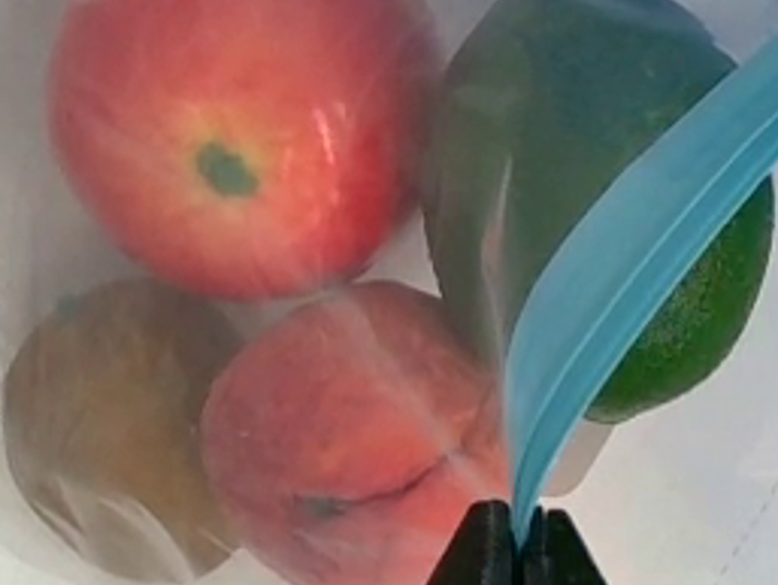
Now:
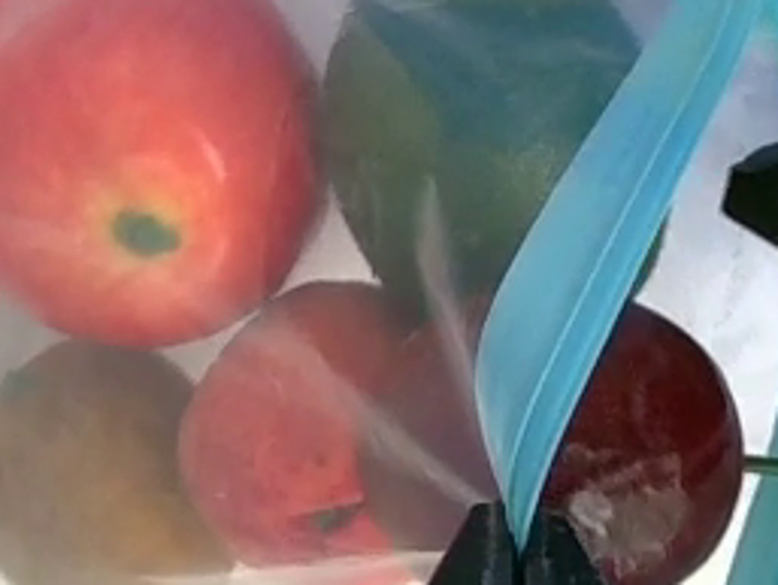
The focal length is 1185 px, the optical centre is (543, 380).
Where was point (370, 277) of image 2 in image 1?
[423, 300]
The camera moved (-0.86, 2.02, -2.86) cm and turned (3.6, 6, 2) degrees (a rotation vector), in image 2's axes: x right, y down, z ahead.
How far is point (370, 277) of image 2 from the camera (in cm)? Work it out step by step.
Match in image 1: (423, 300)
Lens distortion: small
Without the rotation = (423, 300) rotated by (-3.6, -6, -2) degrees = (295, 380)
Shift in y = 380 - 277 = 103 px
Pixels from centre = 380 - 380 = 0 px
Depth = (focal length * move down - pixels from centre * move ahead) / shift = (1185 * 2.02 - 0 * (-2.86)) / 103 = (2393.7 - 0) / 103 = 2393.7 / 103 = 23.2 cm
